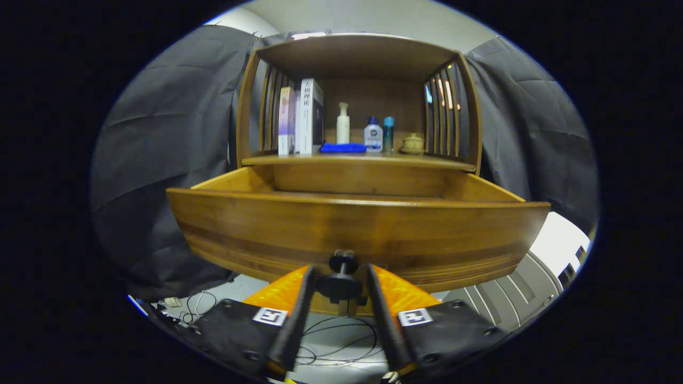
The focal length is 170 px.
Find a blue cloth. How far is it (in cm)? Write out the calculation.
Position in the image: (342, 148)
Opposite edges: (321, 148), (365, 148)
Apparent size = 365 - 321 = 44 px
True size ~ 13.3 cm
Depth = focal length * true size / apparent size = 170 * 13.3 / 44 = 51.4 cm
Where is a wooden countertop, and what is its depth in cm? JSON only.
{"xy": [438, 163], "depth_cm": 32.2}
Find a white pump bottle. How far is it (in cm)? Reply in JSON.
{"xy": [342, 124], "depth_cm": 52.7}
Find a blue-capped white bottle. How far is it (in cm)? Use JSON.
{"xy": [373, 136], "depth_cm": 52.8}
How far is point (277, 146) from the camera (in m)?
0.504
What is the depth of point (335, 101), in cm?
58.3
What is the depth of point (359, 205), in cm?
13.2
